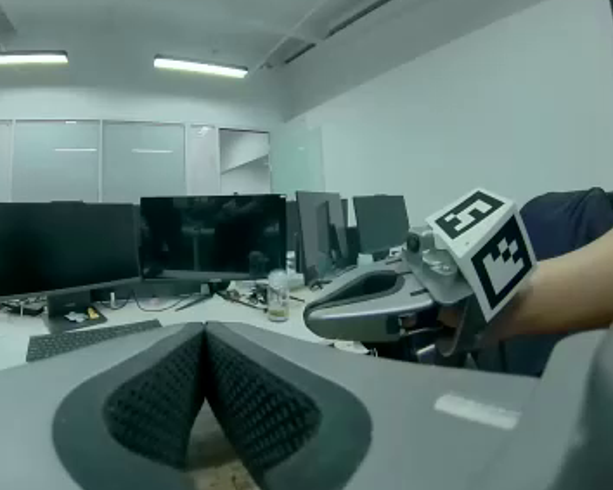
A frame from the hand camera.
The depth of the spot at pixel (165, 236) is 94.2 cm.
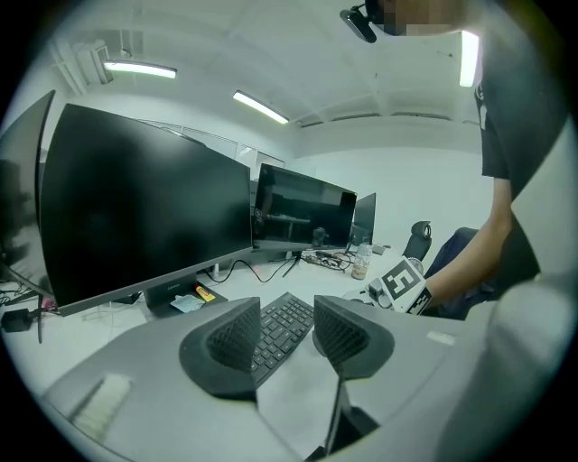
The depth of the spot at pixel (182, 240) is 26.1 cm.
